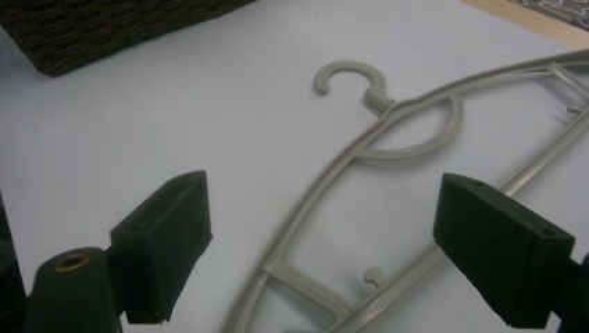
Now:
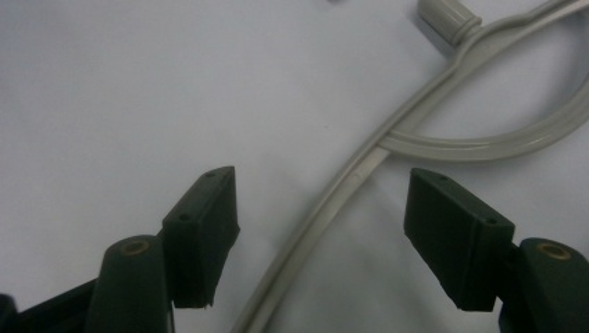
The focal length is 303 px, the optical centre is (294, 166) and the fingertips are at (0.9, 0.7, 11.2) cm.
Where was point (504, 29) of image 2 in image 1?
[407, 105]
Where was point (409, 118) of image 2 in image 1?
[362, 141]
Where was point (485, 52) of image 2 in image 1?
[398, 114]
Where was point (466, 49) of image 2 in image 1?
[387, 112]
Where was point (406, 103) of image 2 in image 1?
[360, 134]
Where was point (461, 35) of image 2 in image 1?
[385, 107]
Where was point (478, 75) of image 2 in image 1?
[398, 126]
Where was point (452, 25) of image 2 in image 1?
[380, 103]
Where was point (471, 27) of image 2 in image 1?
[389, 103]
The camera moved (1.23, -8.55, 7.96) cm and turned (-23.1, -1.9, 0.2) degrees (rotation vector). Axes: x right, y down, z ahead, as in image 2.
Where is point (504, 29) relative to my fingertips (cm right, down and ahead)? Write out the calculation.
Match in image 1: (407, 105)
Lens distortion: small
Corrected for the turn = (407, 105) rotated by (23.1, 1.9, -0.2) degrees = (441, -45)
Disparity in y = -45 - 29 = -74 px
Pixels from centre = -45 - 166 = -211 px
Depth = (focal length * move down - pixels from centre * move ahead) / disparity = (303 * (-8.55) - (-211) * 7.96) / (-74) = (-2590.65 - (-1679.56)) / (-74) = -911.09 / (-74) = 12.3 cm
Right of the camera ~ 8.7 cm
Down from the camera ~ -5.6 cm
From the fingertips = (right, down, depth) - fingertips = (8.7, -5.6, 12.3) - (0.9, 0.7, 11.2) = (7.8, -6.3, 1.1) cm
If I closed now, would that point be between the fingertips? no
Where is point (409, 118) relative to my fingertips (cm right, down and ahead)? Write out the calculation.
Match in image 1: (362, 141)
Lens distortion: small
Corrected for the turn = (362, 141) rotated by (23.1, 1.9, -0.2) degrees = (382, 5)
Disparity in y = 5 - 118 = -113 px
Pixels from centre = 5 - 166 = -161 px
Depth = (focal length * move down - pixels from centre * move ahead) / disparity = (303 * (-8.55) - (-161) * 7.96) / (-113) = (-2590.65 - (-1281.56)) / (-113) = -1309.09 / (-113) = 11.6 cm
Right of the camera = (x - centre x) * depth / focal length = (409 - 294) * 11.6 / 303 = 4.4 cm
Down from the camera = (y - centre y) * depth / focal length = (118 - 166) * 11.6 / 303 = -1.8 cm
From the fingertips = (right, down, depth) - fingertips = (4.4, -1.8, 11.6) - (0.9, 0.7, 11.2) = (3.5, -2.5, 0.4) cm
If I closed now, would that point be between the fingertips? no
